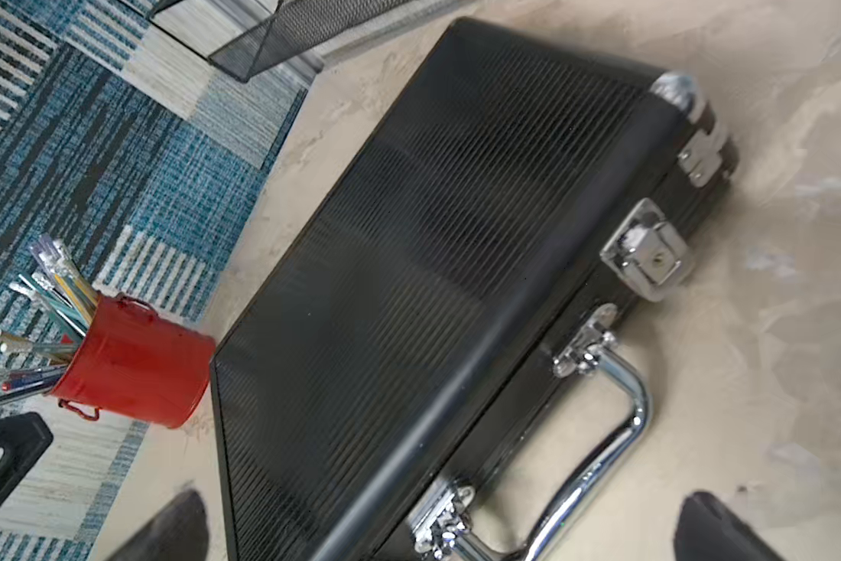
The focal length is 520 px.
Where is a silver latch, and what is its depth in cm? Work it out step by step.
Position in the image: (648, 254)
Edges: (622, 279), (674, 227)
Apparent size = √((674 − 622)² + (279 − 227)²) = 74 px
True size ≈ 2.8 cm
Depth = focal length × true size / apparent size = 520 × 2.8 / 74 = 19.7 cm
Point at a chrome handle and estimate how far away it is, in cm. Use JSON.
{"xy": [445, 535], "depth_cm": 22.0}
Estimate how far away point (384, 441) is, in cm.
22.0
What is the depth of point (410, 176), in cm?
30.2
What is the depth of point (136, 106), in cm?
62.8
